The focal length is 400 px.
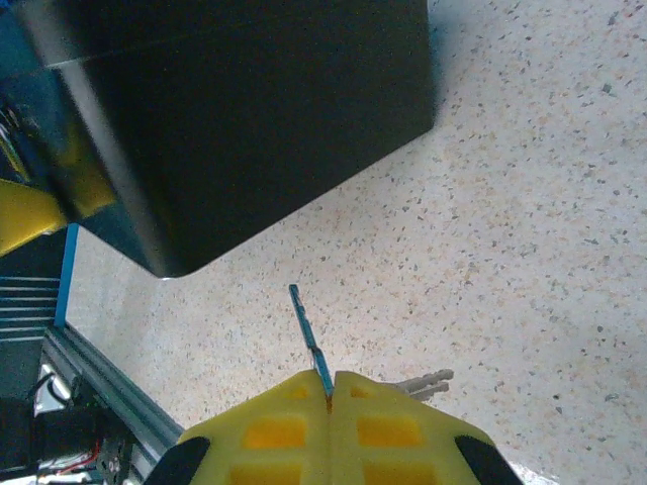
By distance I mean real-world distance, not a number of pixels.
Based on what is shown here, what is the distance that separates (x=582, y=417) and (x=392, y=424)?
145 mm

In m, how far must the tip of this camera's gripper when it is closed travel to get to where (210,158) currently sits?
0.09

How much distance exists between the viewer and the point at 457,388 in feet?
0.68

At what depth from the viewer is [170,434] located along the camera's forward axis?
1.308 ft

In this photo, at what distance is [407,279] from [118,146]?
0.17m

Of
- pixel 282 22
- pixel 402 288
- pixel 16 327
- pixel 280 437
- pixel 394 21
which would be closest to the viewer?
pixel 280 437

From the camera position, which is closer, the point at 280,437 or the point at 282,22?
the point at 280,437

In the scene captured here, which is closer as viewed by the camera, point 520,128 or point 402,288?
point 520,128

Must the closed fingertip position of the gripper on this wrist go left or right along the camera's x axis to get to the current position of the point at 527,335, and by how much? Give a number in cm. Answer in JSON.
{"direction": "right", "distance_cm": 9.4}

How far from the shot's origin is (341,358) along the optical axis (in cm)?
25.9

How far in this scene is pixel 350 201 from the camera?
0.27 m

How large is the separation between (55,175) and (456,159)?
0.20 m

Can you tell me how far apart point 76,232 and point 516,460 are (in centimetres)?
78.7

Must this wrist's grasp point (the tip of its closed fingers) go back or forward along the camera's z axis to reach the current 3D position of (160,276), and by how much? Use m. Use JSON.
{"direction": "forward", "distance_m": 0.044}

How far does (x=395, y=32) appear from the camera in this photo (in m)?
0.18

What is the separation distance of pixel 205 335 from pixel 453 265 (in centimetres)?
24.8

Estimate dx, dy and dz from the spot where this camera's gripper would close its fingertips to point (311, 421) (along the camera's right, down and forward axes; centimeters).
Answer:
(-0.4, -0.5, -2.6)

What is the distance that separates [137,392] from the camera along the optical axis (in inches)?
17.90

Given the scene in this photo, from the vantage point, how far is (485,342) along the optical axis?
19.9 cm

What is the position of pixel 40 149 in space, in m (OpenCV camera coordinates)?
(-0.121, -0.042, 0.167)

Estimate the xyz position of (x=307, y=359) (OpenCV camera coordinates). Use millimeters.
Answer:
(-12, 79, 279)

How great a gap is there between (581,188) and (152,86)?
0.18 metres

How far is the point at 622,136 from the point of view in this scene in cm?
16.8

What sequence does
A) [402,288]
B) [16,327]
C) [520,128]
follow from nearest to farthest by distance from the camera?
[520,128], [402,288], [16,327]

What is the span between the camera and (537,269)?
0.609 feet

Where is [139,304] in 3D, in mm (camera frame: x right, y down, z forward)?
(-223, 70, 472)

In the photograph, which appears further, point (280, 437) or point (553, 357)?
point (553, 357)
